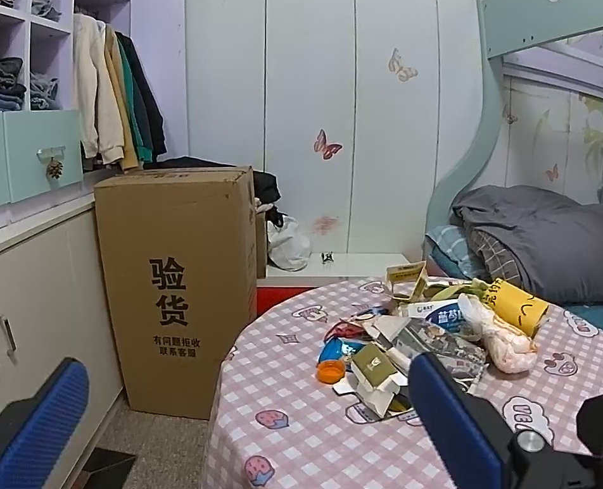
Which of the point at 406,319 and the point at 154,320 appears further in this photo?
the point at 154,320

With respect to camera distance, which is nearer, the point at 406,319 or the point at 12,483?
the point at 12,483

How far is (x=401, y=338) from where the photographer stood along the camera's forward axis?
0.406 metres

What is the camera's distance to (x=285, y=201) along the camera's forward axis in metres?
1.761

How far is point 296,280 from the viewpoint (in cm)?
152.1

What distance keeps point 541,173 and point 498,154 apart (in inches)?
11.30

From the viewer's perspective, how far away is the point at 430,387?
0.326ft

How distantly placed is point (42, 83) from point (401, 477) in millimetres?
1295

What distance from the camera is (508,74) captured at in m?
1.576

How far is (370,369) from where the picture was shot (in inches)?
14.59

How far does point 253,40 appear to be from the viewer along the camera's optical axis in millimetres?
1543

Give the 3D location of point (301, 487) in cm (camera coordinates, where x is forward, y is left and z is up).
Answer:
(26.0, -0.6, -18.8)

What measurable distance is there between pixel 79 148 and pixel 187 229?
47.2 cm

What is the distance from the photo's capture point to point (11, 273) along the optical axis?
669mm

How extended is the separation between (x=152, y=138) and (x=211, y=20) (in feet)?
2.208

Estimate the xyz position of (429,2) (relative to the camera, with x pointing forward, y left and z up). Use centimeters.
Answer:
(150.5, -63.8, 112.0)

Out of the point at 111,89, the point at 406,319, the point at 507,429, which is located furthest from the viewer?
the point at 111,89

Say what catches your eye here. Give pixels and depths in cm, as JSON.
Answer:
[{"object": "tall cardboard box", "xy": [180, 282], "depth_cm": 109.4}]
